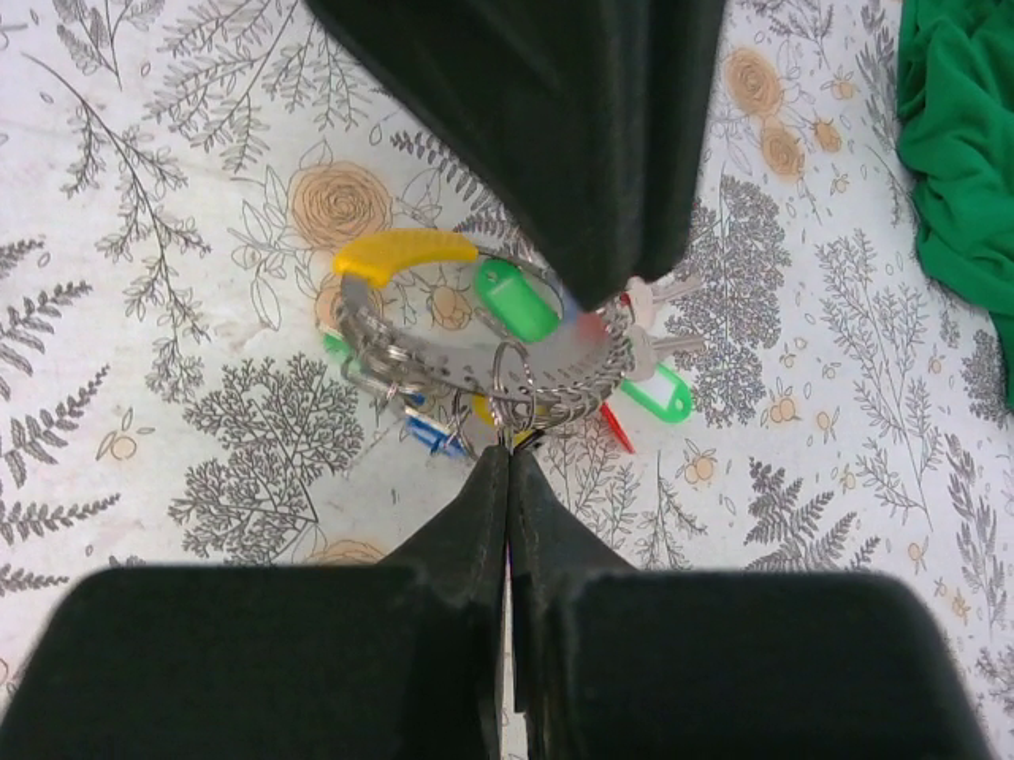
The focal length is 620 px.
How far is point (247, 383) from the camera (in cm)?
21.9
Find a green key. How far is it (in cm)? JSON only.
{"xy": [501, 285], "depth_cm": 24.7}
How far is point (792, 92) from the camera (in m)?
0.341
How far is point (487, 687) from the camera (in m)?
0.062
